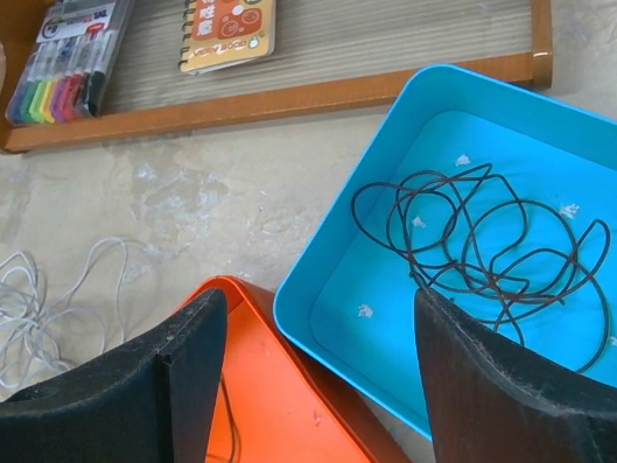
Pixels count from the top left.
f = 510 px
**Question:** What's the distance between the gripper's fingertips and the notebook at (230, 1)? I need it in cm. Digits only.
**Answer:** 35.0

